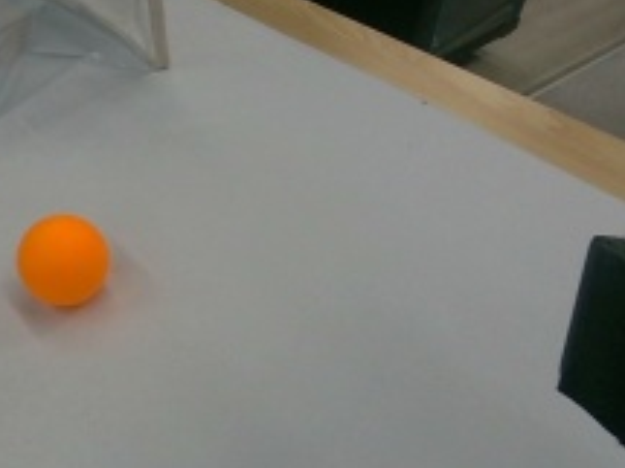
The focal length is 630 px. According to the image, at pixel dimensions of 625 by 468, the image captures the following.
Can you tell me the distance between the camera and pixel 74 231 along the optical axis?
0.26 metres

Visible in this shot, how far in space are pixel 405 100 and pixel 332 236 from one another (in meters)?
0.15

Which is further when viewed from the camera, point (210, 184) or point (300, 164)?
point (300, 164)

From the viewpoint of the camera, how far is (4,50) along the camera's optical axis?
0.44 m

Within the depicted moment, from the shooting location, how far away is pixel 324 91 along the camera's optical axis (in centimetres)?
44.2

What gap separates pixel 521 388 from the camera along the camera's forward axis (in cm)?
27.7

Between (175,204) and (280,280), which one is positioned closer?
(280,280)

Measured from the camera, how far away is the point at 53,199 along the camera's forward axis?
0.33m

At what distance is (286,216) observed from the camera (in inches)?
13.37

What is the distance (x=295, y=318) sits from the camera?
0.29 m

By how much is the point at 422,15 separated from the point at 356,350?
1.64m

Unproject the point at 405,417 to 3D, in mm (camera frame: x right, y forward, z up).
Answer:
(36, 257, -73)

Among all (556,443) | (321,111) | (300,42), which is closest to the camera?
(556,443)

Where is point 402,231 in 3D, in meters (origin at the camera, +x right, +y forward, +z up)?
(0.045, 0.343, 0.001)

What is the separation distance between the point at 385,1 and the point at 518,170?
1.53m

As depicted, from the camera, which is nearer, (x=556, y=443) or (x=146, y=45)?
(x=556, y=443)

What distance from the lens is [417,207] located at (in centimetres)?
35.9

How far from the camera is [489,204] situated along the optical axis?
368mm

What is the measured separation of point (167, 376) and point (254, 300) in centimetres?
5.8

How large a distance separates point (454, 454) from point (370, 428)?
32 mm

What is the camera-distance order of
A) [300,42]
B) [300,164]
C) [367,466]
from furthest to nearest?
[300,42]
[300,164]
[367,466]

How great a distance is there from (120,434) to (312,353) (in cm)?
8.8

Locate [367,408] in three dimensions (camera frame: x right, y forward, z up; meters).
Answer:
(0.021, 0.257, -0.070)
